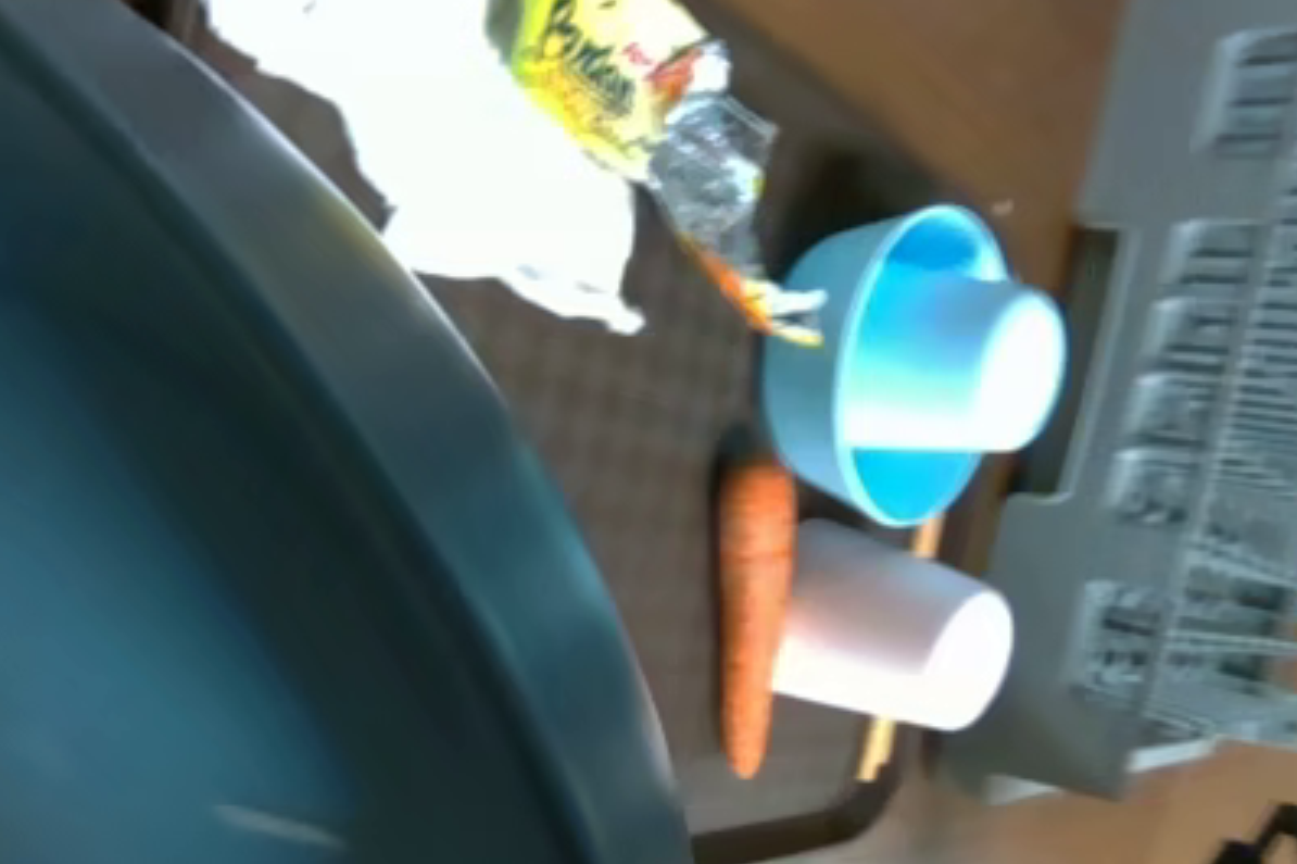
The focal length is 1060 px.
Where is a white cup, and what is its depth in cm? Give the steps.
Pixel: (897, 650)
Edge pixels: (789, 605), (1012, 654)
Apparent span = √((1012 − 789)² + (654 − 605)²) = 228 px
Physical span ≈ 8.9 cm
Distance from the camera = focal length × physical span / apparent span = 1060 × 8.9 / 228 = 41.4 cm
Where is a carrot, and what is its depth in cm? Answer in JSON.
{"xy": [757, 493], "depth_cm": 38.0}
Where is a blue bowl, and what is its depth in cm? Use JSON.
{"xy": [897, 487], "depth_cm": 42.3}
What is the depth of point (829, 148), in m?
0.402
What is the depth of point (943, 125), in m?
0.464
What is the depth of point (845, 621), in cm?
40.6
